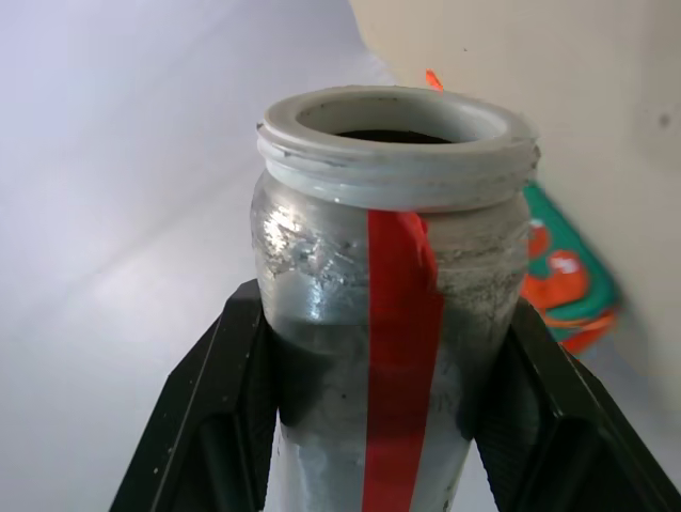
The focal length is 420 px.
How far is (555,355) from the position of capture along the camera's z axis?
66 millimetres

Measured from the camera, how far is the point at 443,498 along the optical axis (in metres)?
0.09

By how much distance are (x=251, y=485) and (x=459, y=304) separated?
1.78 inches

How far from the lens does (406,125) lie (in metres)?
0.07

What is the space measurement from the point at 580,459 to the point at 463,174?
0.143 ft

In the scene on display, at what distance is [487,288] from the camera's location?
0.06 metres

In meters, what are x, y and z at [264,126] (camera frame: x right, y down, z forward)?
(-0.011, -0.019, 0.063)

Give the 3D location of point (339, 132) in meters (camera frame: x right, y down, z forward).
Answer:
(0.000, -0.021, 0.073)

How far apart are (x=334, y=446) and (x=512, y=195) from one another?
0.05m

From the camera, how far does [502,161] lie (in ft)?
0.19

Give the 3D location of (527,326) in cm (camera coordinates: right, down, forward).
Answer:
(3.2, 1.2, 7.2)

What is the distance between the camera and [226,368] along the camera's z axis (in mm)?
64

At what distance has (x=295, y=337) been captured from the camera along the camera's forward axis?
66 mm

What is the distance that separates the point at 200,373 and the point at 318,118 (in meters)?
0.04

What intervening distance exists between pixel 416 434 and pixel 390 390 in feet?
0.04

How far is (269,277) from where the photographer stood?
0.217 feet

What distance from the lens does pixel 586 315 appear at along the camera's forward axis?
1.133ft

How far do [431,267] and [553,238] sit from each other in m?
0.35
